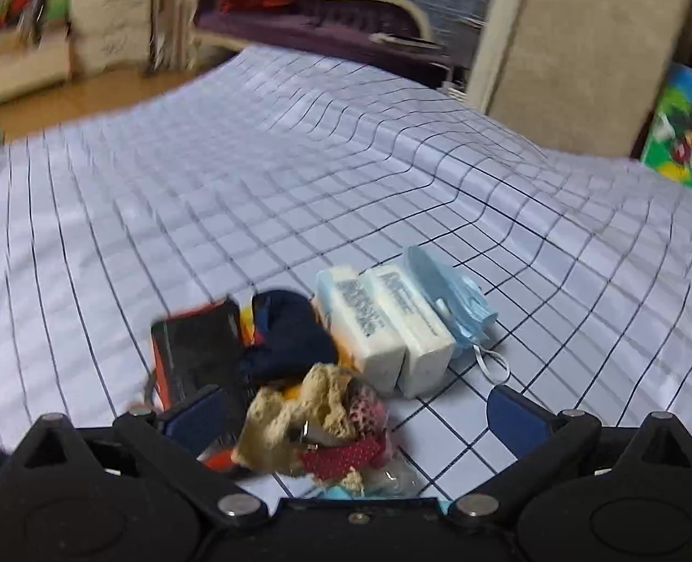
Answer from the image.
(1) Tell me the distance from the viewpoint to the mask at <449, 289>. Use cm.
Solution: 24.2 cm
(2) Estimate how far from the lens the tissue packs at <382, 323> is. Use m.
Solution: 0.234 m
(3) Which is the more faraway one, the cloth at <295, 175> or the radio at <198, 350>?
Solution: the cloth
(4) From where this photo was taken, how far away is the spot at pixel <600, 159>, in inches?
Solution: 25.8 in
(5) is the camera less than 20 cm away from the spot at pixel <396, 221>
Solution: nope
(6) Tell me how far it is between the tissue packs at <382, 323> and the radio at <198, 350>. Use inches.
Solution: 4.6 in
